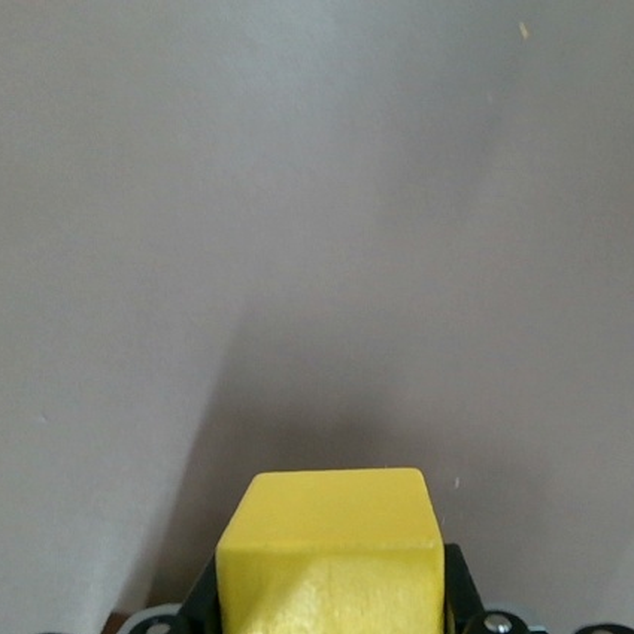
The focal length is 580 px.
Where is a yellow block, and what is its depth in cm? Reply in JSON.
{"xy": [328, 555], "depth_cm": 11.9}
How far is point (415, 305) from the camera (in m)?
0.40
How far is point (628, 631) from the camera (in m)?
0.11
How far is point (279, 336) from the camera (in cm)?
39.0
